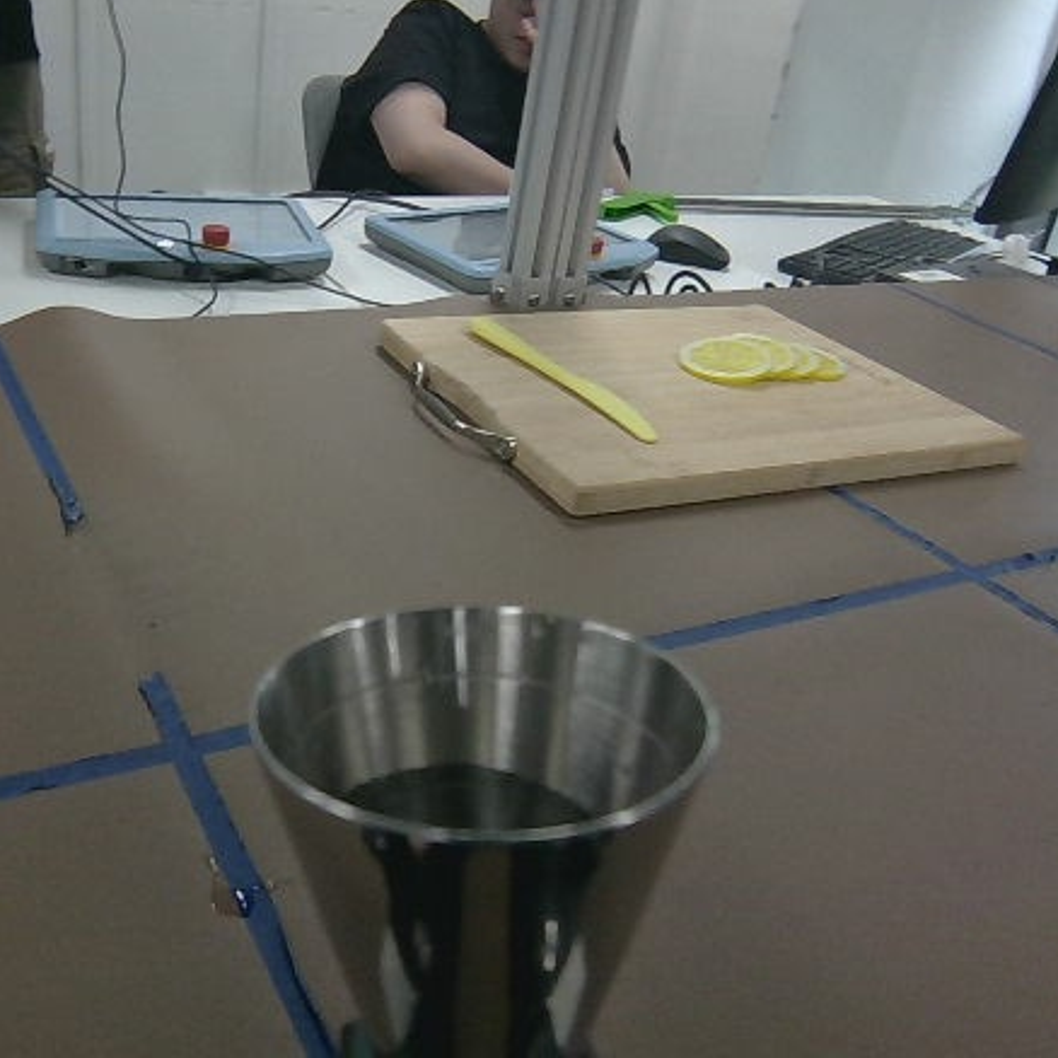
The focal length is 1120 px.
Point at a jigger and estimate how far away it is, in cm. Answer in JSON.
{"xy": [484, 769], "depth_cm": 21.5}
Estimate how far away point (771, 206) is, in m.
1.734
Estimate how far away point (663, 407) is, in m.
0.650
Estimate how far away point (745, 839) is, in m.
0.371
